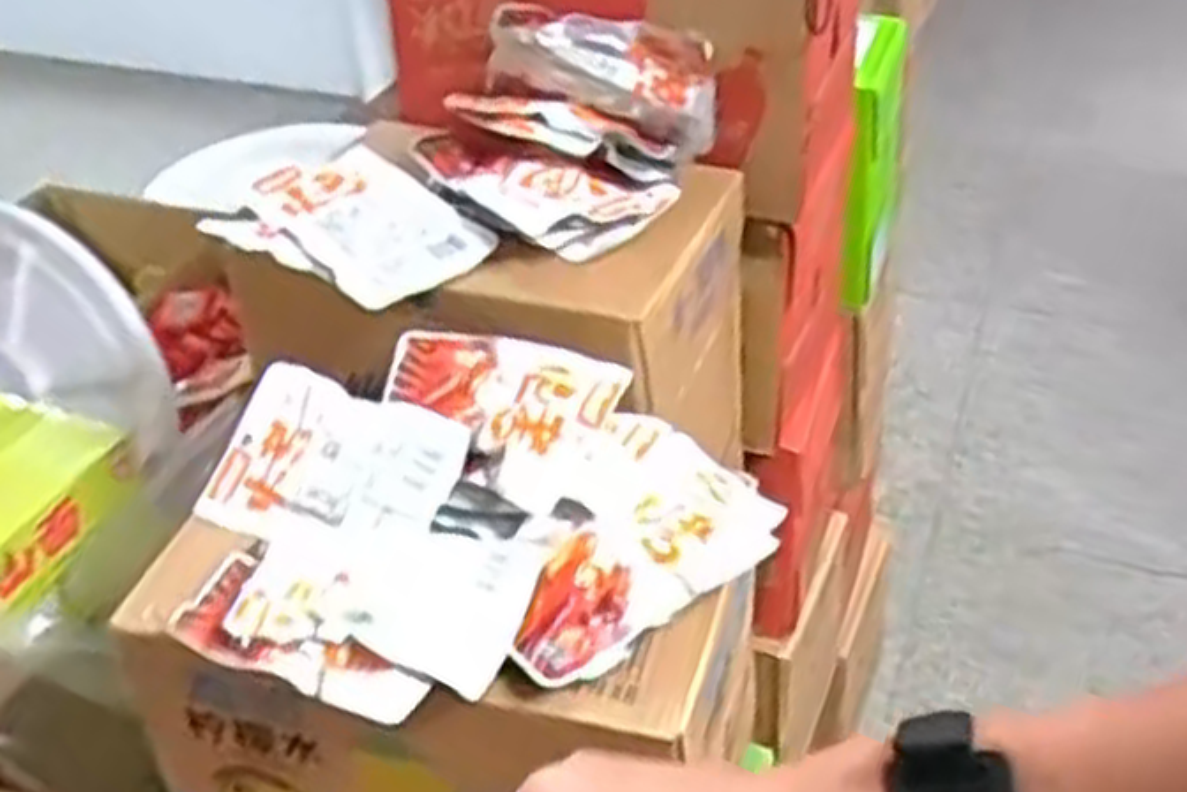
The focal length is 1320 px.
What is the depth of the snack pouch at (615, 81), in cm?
86.3
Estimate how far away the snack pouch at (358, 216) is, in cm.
82.3
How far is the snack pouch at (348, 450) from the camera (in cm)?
73.9
